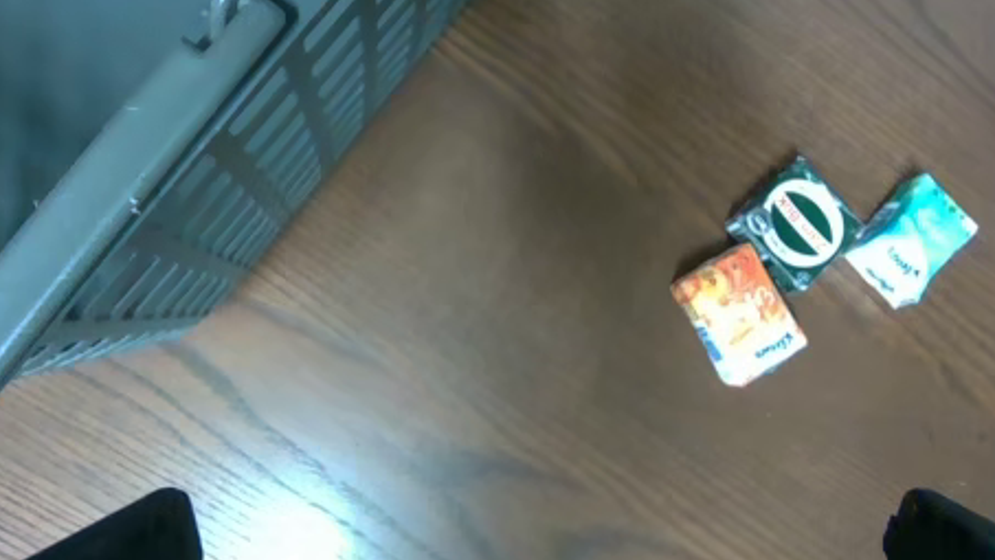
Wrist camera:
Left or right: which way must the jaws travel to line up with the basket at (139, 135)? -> left
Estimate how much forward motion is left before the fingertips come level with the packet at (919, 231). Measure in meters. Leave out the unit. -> 0.349
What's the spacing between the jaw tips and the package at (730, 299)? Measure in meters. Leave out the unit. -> 0.354
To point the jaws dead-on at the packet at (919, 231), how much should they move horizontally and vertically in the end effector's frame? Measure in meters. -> right 0.243 / down 0.099
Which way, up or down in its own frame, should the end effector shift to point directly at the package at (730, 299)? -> down
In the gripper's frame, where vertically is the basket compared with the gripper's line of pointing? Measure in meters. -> up 0.027
